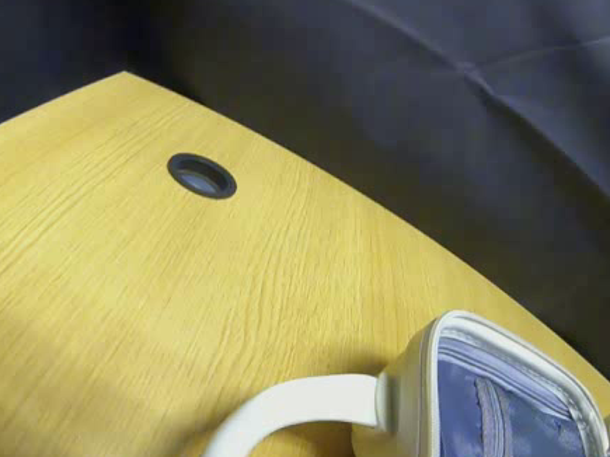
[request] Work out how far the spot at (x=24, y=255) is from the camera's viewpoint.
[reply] 6.9 in
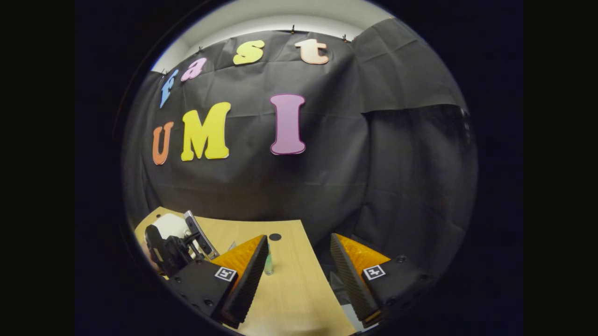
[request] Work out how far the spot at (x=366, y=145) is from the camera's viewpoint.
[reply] 34.9 in
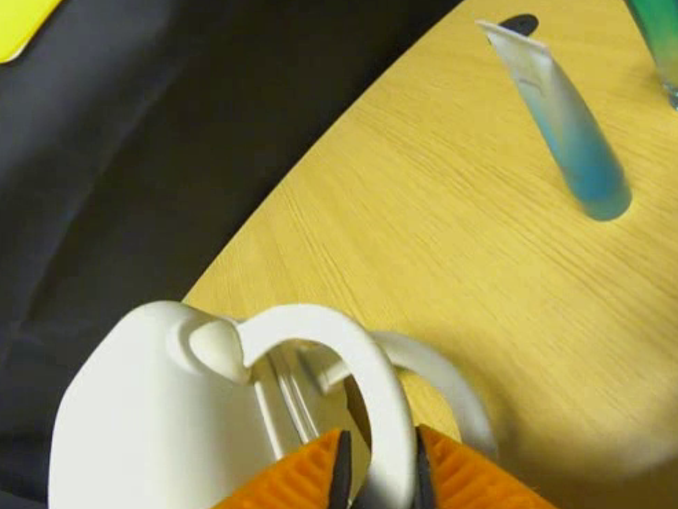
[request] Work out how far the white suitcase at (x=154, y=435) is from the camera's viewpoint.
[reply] 5.3 in
